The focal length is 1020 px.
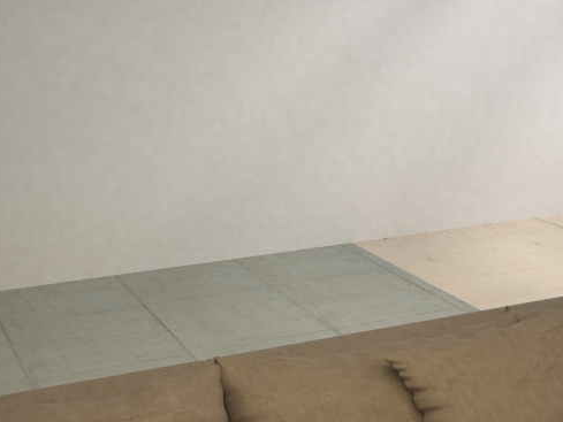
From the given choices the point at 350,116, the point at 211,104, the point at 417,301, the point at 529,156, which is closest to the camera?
the point at 417,301

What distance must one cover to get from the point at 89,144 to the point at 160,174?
37cm

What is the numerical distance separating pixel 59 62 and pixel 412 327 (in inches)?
104

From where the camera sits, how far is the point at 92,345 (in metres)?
3.92

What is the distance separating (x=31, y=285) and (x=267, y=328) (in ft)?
3.92

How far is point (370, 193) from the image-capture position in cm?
524

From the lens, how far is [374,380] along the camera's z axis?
2023mm

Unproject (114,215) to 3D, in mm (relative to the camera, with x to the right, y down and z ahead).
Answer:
(-767, 19, 4696)

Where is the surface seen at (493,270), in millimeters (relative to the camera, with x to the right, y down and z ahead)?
(978, 271, 4780)

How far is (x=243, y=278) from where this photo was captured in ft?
15.4

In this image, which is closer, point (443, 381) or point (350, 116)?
point (443, 381)

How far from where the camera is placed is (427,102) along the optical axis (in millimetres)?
5264

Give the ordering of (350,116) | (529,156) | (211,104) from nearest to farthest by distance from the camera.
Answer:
(211,104) → (350,116) → (529,156)

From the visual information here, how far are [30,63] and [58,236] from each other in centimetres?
79

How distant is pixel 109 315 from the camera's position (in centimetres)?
424

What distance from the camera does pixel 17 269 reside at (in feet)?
15.0

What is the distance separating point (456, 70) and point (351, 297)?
5.00 ft

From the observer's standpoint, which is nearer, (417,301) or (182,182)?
(417,301)

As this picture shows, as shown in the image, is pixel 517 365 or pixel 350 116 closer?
pixel 517 365

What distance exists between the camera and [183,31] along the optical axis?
464 cm

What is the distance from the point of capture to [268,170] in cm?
497

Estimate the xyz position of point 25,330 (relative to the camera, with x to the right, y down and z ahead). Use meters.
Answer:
(-1.01, 0.47, 4.08)

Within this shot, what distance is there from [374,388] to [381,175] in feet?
10.8
